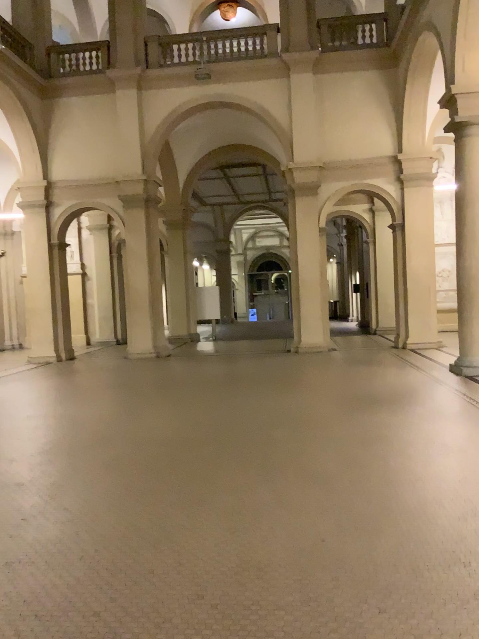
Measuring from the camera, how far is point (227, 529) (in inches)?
130

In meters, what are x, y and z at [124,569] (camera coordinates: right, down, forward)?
(-0.62, 1.39, 2.88)

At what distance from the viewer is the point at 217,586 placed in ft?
8.75

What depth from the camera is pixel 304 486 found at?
156 inches

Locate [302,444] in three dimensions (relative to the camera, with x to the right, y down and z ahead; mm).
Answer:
(597, 1239, 4996)

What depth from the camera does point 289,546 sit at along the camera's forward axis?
10.0 feet

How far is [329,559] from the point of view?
290 cm

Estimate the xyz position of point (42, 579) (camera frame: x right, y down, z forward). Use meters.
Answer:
(-1.04, 1.41, 2.82)

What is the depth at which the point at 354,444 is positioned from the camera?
4918 millimetres

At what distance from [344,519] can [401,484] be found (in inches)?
30.2

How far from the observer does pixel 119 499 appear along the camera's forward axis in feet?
12.8

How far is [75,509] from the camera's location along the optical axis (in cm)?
373

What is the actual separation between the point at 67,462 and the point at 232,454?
148 cm

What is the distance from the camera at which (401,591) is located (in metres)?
2.57
